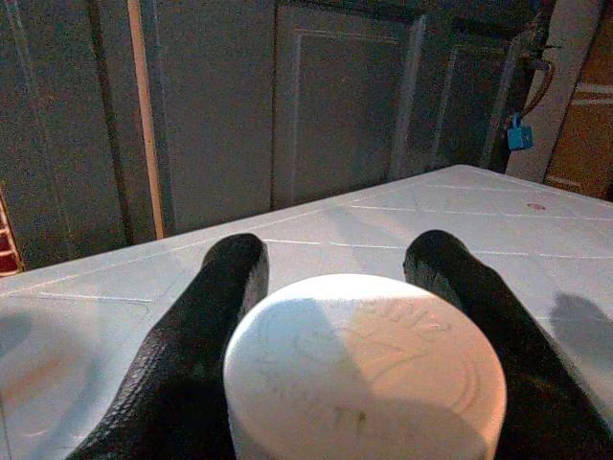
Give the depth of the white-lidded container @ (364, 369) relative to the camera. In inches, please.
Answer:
2.2 inches.
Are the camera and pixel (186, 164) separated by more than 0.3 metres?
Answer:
Yes.
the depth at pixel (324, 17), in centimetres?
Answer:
43.1 centimetres.
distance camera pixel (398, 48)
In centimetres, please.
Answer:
52.9 centimetres.
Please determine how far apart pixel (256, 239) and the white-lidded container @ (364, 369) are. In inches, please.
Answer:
2.0 inches.
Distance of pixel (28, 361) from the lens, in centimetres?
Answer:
22.7 centimetres.
